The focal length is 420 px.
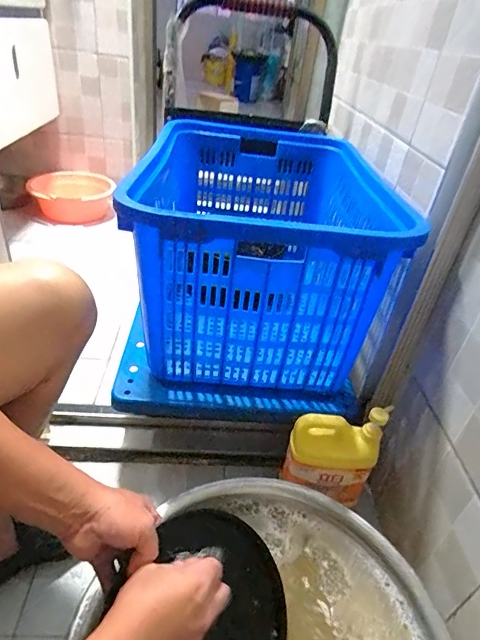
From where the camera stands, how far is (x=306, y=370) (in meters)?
0.75

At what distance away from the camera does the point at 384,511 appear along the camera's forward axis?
2.450ft

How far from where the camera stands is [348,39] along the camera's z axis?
48.03 inches

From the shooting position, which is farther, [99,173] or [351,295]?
[99,173]

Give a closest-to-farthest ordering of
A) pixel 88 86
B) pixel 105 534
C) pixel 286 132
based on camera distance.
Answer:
pixel 105 534, pixel 286 132, pixel 88 86

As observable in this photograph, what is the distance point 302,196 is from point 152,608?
1.01 m

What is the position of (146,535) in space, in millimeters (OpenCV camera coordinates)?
(-97, 223, 433)

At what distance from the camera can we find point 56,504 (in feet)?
1.35

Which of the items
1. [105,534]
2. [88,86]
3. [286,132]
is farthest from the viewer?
[88,86]

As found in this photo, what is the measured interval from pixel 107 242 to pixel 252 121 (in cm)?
101.9

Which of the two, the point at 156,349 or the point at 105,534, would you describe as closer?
the point at 105,534

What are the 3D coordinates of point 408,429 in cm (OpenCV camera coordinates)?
(28.9, 18.7, 71.3)

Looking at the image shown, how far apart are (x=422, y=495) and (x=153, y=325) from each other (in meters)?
0.52

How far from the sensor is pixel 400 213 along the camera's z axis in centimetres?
68.5

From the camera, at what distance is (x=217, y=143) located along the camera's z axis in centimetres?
110.3

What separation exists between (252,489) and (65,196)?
1.60m

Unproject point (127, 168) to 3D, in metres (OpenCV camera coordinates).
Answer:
(-0.465, -0.622, 1.716)

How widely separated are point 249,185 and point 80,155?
100.0 cm

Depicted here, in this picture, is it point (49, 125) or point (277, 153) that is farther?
point (49, 125)

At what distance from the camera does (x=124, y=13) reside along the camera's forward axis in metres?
1.53

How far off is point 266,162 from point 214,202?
0.18 m

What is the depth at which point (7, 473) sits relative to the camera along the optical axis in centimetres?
39.5

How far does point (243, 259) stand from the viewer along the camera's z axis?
60.2 centimetres
